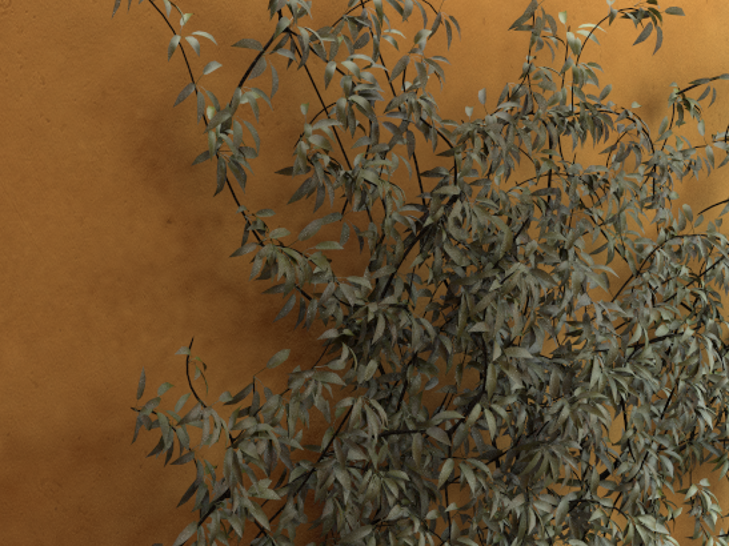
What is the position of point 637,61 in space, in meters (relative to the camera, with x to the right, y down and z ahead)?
(0.89, -0.69, 3.81)

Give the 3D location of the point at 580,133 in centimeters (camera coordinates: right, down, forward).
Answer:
(61, -39, 332)

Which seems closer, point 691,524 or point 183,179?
point 183,179

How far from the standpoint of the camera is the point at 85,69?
270 centimetres

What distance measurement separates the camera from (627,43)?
3.77 metres

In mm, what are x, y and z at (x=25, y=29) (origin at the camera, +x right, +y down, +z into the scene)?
(-757, -543, 2609)

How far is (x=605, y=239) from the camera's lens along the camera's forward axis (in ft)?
12.4

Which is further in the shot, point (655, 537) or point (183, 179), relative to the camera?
point (655, 537)

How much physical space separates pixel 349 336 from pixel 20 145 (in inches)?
36.4

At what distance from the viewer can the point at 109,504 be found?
283 cm

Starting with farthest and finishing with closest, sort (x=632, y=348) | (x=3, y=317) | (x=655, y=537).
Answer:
(x=632, y=348) → (x=655, y=537) → (x=3, y=317)

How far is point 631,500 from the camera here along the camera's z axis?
333 centimetres

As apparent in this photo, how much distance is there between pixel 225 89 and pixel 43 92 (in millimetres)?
472

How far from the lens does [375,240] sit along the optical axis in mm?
2958

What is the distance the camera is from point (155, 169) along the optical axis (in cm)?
282

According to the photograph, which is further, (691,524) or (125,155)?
(691,524)

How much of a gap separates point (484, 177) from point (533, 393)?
683 mm

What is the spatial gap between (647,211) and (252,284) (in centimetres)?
151

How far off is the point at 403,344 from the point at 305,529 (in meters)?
0.57

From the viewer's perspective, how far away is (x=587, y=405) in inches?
116

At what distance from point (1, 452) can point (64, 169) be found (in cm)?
65

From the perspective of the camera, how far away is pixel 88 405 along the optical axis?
2775 millimetres

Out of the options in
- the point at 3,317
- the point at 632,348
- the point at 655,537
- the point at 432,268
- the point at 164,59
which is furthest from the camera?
the point at 632,348
